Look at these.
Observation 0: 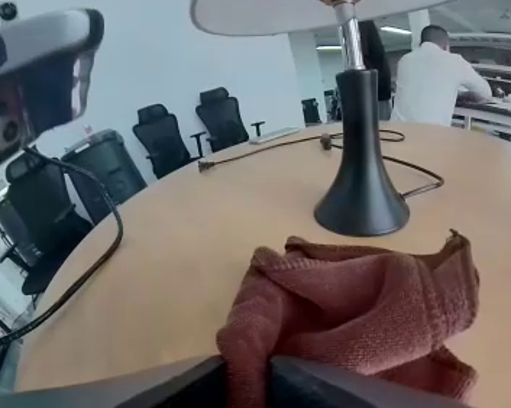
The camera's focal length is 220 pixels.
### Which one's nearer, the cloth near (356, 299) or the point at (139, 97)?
The cloth near (356, 299).

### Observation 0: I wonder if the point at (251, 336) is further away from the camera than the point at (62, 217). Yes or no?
No.

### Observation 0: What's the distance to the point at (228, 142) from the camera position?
8.1 feet.

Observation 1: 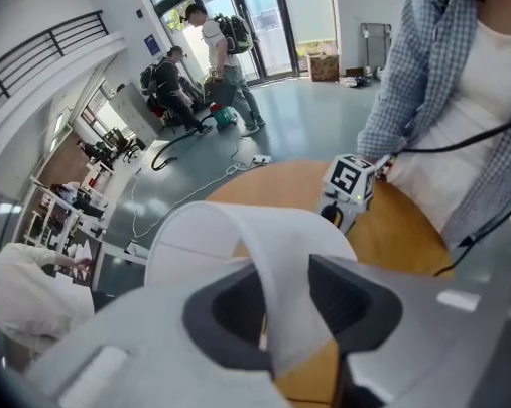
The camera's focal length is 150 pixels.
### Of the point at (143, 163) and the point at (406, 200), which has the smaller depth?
The point at (406, 200).

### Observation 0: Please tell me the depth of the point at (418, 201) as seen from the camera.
0.7 feet.

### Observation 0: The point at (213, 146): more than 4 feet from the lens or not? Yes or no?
Yes.

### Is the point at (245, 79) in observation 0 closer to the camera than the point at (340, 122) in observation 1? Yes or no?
No.

